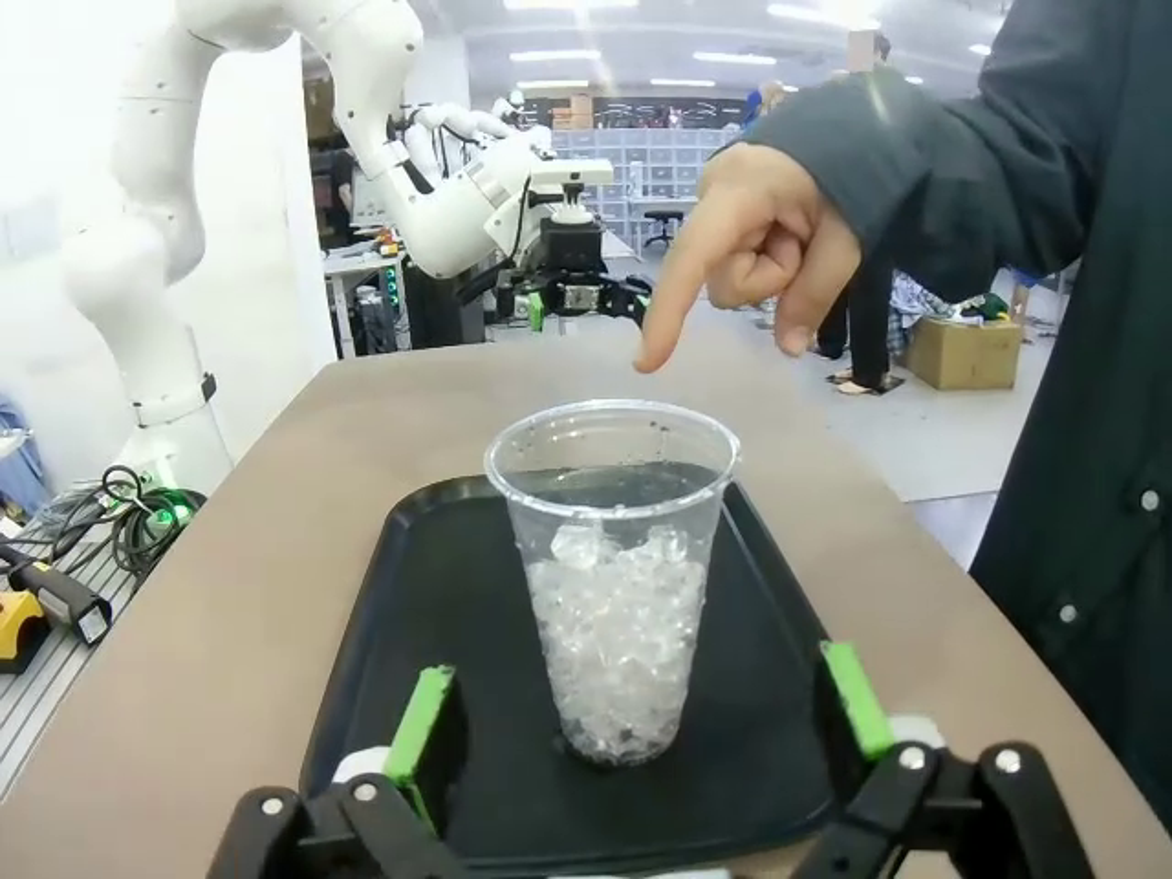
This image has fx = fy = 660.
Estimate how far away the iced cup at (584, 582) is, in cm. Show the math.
Real size: about 13.5 cm
Edge pixels: (557, 708), (624, 401)
Size in pixels = sqrt((624 - 557)^2 + (708 - 401)^2) = 314 px
Distance from the camera = focal length * real size / size in pixels = 660 * 13.5 / 314 = 28.4 cm
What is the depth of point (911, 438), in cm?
266.6
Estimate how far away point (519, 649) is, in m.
0.356
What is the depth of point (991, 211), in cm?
30.3
